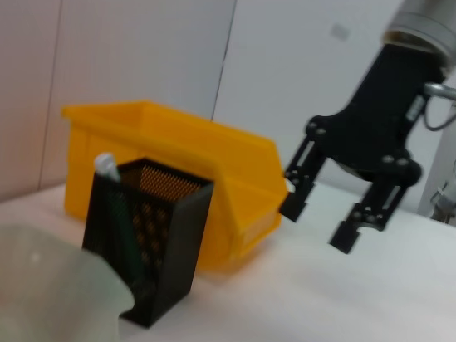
> After the wrist spins the camera 180 degrees about its viewing axis, where does the pen holder seen at (x=146, y=218) appear, right or left?
right
> If I flick the pen holder seen at (x=146, y=218) sideways toward whichever left-or-right border of the image is farthest, does it go right or left?
right
